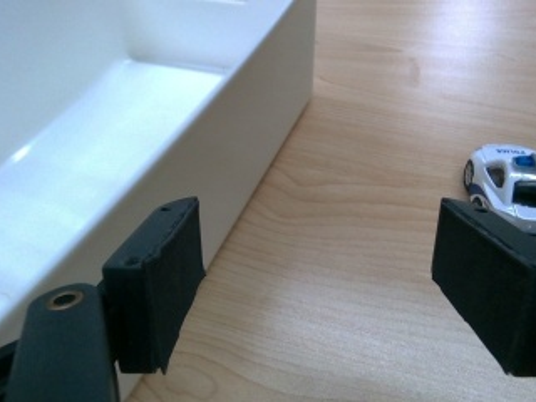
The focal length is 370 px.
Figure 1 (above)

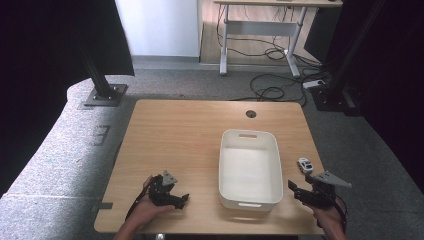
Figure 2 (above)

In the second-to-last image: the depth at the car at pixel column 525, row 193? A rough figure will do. 161 mm.
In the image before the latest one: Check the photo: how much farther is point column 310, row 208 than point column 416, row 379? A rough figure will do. 61 mm.
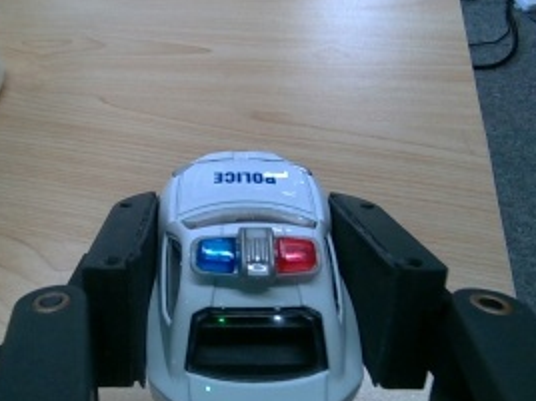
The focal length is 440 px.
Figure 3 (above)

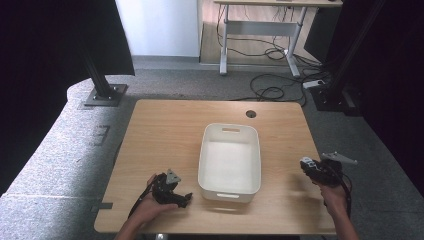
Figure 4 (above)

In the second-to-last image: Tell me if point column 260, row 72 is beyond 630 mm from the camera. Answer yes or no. No.
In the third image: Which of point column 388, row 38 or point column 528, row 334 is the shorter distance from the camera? Point column 528, row 334.
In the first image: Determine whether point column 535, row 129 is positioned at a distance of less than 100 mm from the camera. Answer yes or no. No.
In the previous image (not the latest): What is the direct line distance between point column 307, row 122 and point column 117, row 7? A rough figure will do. 175 mm.
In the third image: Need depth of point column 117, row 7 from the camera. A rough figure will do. 301 mm.
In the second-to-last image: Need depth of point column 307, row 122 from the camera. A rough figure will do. 236 mm.
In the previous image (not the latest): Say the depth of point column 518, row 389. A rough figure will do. 55 mm.
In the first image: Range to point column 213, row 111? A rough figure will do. 142 mm.
